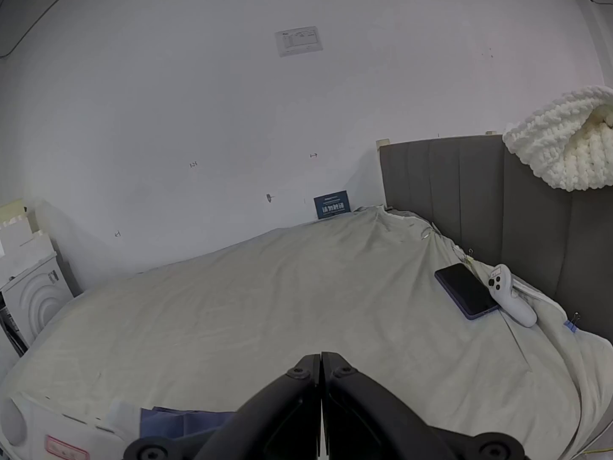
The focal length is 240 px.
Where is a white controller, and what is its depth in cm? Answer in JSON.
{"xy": [499, 283], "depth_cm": 36.5}
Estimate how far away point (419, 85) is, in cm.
107.4
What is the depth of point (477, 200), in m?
0.486
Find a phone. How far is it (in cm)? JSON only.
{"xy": [474, 299], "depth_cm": 41.3}
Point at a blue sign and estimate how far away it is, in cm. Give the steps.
Position in the image: (332, 203)
Endpoints: (316, 208), (348, 200)
Span in the image = sqrt((348 - 316)^2 + (208 - 200)^2) = 33 px
Physical span: about 17.3 cm
Depth = focal length * physical span / span in the image = 240 * 17.3 / 33 = 125.8 cm
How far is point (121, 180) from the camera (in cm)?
100.4
